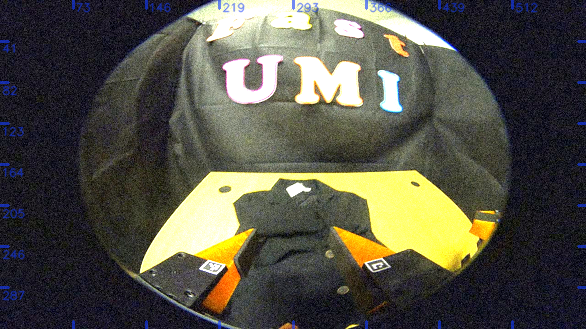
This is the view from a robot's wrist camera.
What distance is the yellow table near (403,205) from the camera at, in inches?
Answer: 14.9 inches or so.
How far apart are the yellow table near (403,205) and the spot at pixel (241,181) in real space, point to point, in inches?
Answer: 24.3 inches or so.
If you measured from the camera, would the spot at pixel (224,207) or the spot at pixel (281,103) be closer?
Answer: The nearer one is the spot at pixel (224,207).
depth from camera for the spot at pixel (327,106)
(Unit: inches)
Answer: Estimated at 25.0 inches.
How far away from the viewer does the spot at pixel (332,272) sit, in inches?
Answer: Approximately 7.5 inches.
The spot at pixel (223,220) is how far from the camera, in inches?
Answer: I'd estimate 13.4 inches.
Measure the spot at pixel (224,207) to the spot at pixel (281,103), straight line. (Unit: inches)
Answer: Roughly 22.2 inches.
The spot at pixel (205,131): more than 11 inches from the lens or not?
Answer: yes
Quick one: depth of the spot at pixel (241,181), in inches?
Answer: 21.7 inches.
